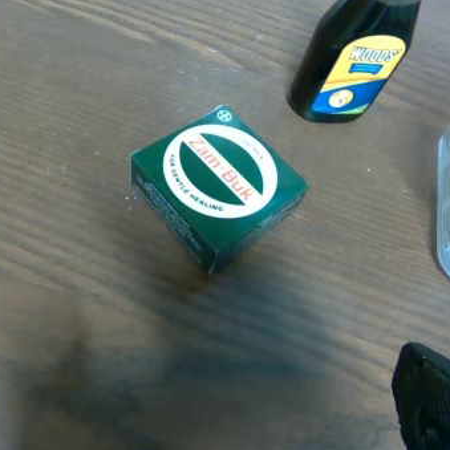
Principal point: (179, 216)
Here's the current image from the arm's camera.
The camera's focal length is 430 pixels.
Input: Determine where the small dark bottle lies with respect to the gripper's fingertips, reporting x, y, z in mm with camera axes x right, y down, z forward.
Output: (95, -119, 133)
